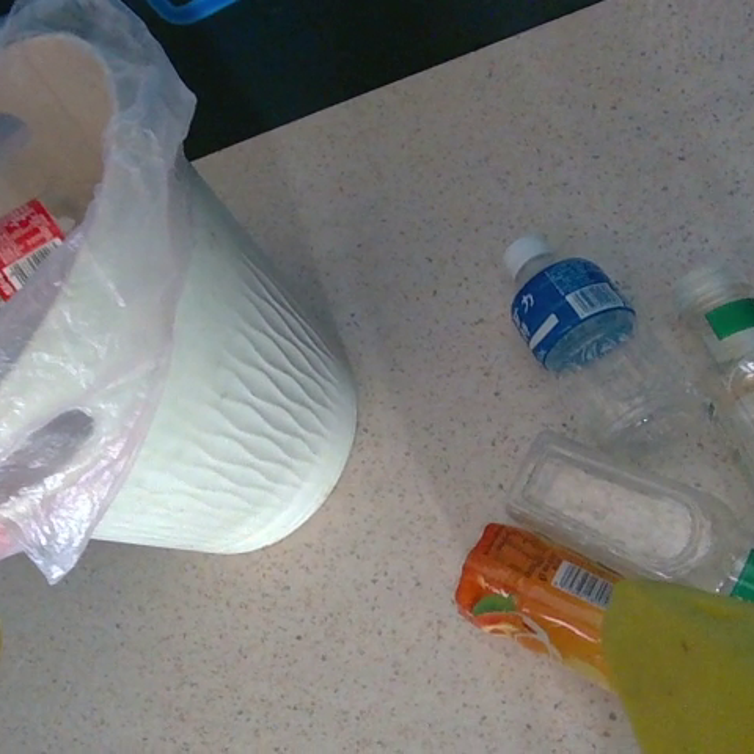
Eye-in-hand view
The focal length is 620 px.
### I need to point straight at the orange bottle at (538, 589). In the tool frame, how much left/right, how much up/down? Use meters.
0.13 meters right, then 0.17 meters down

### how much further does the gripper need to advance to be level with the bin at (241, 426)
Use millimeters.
approx. 233 millimeters

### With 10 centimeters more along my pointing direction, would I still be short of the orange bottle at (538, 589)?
yes

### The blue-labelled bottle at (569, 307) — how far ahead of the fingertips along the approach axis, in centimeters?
approx. 29 centimeters

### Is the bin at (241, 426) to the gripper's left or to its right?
left

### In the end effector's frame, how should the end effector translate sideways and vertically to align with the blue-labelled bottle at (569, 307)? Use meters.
0.17 meters right, then 0.05 meters down

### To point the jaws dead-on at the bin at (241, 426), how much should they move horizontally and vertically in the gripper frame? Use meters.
0.03 meters left, then 0.10 meters down

